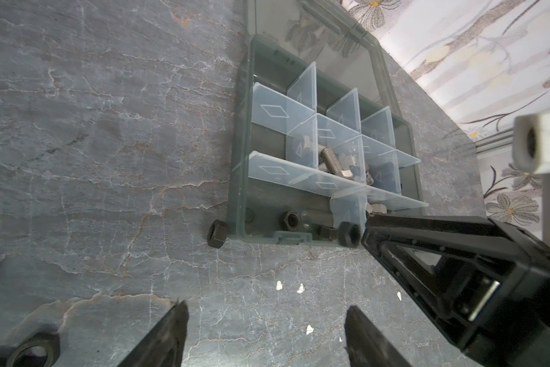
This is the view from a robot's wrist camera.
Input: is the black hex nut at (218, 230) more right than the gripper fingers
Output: no
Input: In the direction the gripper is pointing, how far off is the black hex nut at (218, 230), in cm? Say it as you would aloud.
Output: ten centimetres
